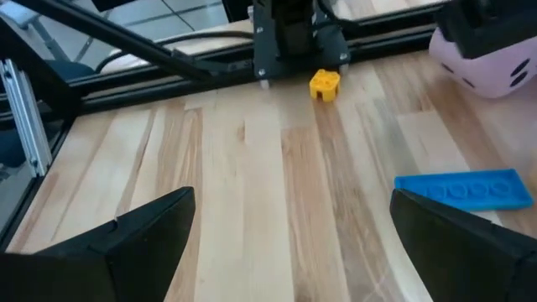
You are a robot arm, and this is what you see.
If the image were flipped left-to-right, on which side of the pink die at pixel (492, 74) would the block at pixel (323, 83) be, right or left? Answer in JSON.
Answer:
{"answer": "right"}
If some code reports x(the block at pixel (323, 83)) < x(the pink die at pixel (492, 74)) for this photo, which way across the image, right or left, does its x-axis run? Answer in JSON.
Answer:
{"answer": "right"}
